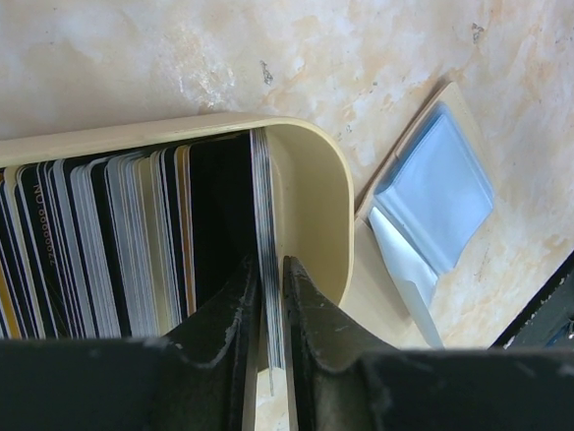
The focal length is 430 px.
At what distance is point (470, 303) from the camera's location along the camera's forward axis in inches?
13.51

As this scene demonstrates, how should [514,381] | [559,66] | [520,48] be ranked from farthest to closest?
[559,66] > [520,48] > [514,381]

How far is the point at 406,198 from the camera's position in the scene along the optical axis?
0.811 feet

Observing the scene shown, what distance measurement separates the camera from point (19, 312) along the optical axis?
120mm

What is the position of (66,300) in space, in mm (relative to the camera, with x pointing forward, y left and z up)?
(127, 68, -26)

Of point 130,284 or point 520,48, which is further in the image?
point 520,48

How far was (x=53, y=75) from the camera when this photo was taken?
0.14 metres

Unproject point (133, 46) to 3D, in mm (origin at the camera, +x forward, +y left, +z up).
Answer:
(152, 56, 62)

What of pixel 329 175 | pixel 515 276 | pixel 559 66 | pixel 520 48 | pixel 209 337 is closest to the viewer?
pixel 209 337

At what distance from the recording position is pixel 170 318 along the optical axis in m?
0.15

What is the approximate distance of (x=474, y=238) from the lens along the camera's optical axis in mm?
322

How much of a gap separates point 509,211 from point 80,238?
32.3cm

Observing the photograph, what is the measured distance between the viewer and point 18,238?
11.5 centimetres

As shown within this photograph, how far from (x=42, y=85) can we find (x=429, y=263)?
237 mm

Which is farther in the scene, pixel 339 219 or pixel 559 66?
pixel 559 66

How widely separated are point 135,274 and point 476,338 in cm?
32.2

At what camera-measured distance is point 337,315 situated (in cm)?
9.4

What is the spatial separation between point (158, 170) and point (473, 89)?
0.22 meters

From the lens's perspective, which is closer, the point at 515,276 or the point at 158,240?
the point at 158,240

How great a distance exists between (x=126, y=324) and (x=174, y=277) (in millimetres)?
22

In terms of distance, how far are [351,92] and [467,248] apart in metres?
0.17

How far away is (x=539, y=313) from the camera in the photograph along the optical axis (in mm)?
423

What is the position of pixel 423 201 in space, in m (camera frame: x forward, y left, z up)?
(0.256, -0.081, 0.009)
